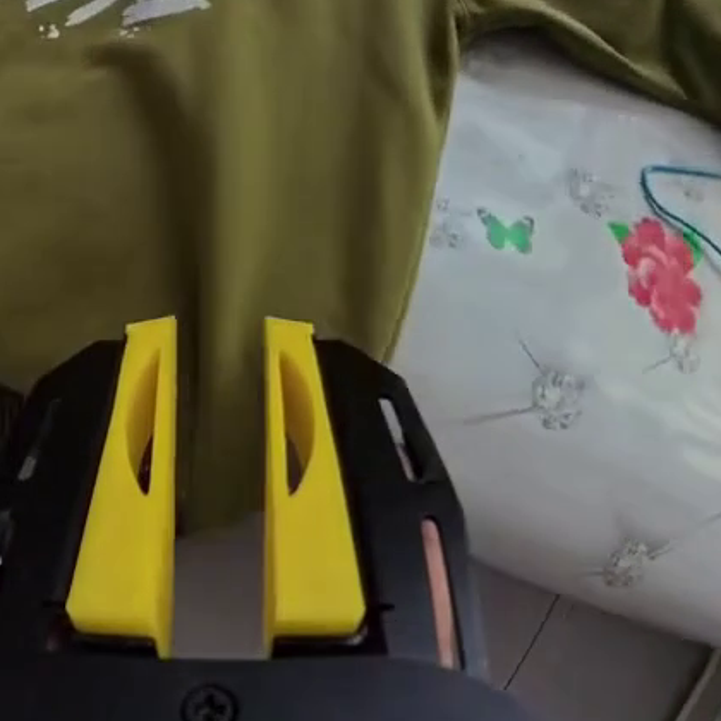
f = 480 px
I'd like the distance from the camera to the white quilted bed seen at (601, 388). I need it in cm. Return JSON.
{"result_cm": 28.0}

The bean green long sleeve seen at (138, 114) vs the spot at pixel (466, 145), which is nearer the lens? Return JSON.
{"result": "bean green long sleeve seen at (138, 114)"}

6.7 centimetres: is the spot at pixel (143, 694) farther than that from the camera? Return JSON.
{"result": false}

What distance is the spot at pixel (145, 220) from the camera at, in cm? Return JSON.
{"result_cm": 23.4}

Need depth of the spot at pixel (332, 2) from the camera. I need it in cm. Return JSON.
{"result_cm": 27.9}

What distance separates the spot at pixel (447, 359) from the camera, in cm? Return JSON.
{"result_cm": 26.4}

